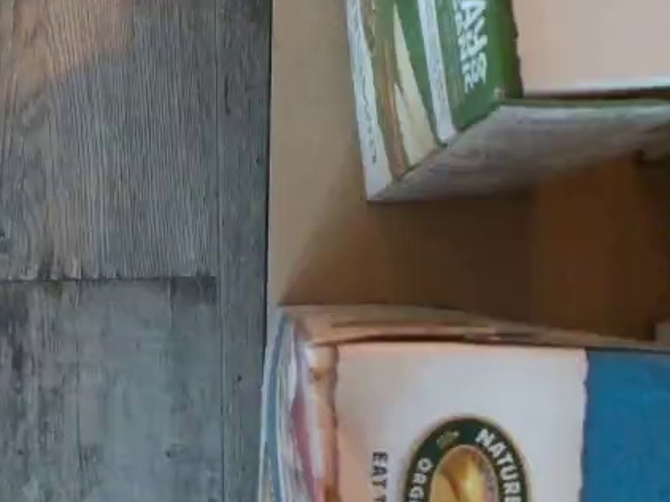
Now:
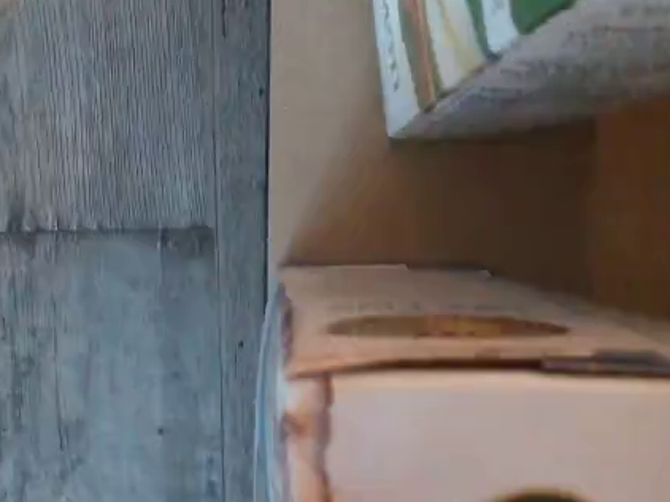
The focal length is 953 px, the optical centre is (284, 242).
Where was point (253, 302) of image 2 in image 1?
[250, 341]
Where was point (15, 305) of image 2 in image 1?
[43, 344]
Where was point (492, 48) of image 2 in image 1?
[441, 139]
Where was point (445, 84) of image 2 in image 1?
[411, 161]
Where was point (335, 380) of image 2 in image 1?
[340, 347]
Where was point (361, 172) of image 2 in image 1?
[344, 228]
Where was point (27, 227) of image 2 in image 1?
[55, 276]
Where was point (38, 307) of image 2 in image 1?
[63, 345]
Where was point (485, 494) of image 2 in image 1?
[432, 419]
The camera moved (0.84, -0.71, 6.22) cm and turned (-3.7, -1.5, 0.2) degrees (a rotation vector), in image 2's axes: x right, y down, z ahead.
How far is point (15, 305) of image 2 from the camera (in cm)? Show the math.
In image 1: (43, 344)
Lens distortion: small
Corrected for the turn = (43, 344) rotated by (3.7, 1.5, -0.2) degrees = (71, 282)
Parallax in x = 71 - 15 = 56 px
Pixels from centre = 71 - 284 = -213 px
Depth = (focal length × move right - pixels from centre × move ahead) / parallax = (953 × 0.84 - (-213) × 6.22) / 56 = (800.52 - (-1324.86)) / 56 = 2125.38 / 56 = 38.0 cm
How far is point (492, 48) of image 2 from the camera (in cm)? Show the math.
In image 1: (441, 139)
Lens distortion: small
Corrected for the turn = (441, 139) rotated by (3.7, 1.5, -0.2) degrees = (468, 75)
Parallax in y = 75 - 48 = 27 px
Pixels from centre = 75 - 242 = -167 px
Depth = (focal length × move down - pixels from centre × move ahead) / parallax = (953 × (-0.71) - (-167) × 6.22) / 27 = (-676.63 - (-1038.74)) / 27 = 362.11 / 27 = 13.4 cm
